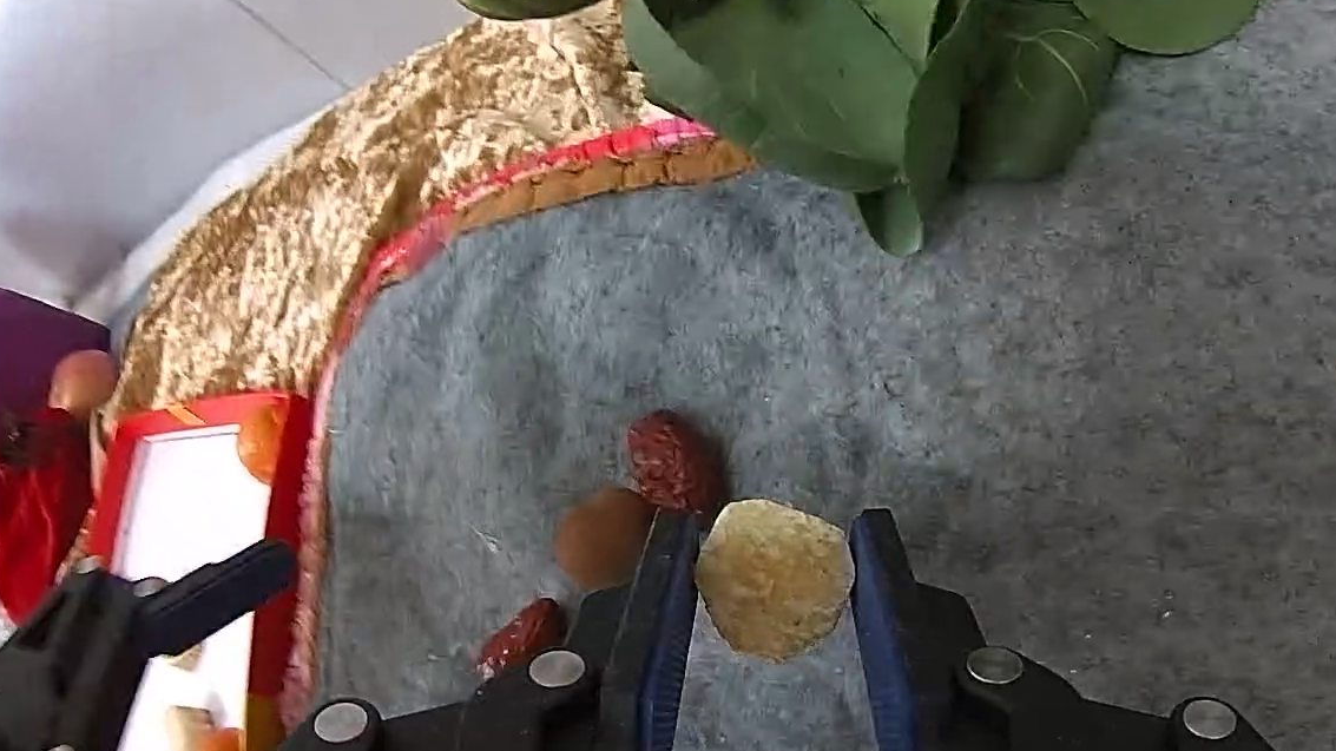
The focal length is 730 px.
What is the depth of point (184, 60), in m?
0.31
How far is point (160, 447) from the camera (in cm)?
32.4
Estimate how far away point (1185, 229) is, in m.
0.13
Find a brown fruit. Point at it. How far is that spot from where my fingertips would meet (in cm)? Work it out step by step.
Where the fingertips would meet: pixel (775, 541), depth ≈ 12.9 cm
Brown fruit: pixel (673, 461), depth ≈ 16.2 cm
Forward = object depth - fingertip depth = 16.2 - 12.9 = 3.3 cm
Right of the fingertips ≈ -2.3 cm
Down from the fingertips ≈ -0.9 cm
Total distance = √(forward² + right² + down²) = √(3.3² + (-2.3)² + (-0.9)²) = 4.1 cm
